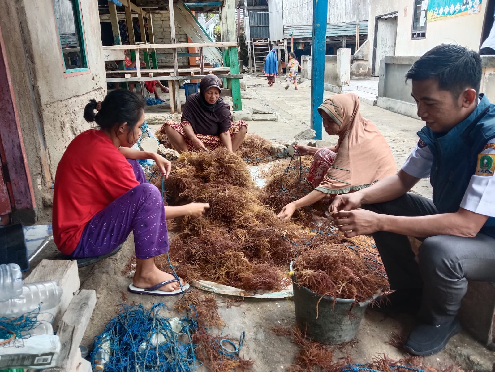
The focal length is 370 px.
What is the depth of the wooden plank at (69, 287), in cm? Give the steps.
Opposite edges: (76, 260), (54, 328)
Actual size ≈ 31.5 cm
Apparent size = √((76 - 54)² + (328 - 260)²) = 71 px
Distance = focal length × actual size / apparent size = 370 × 31.5 / 71 = 164.2 cm
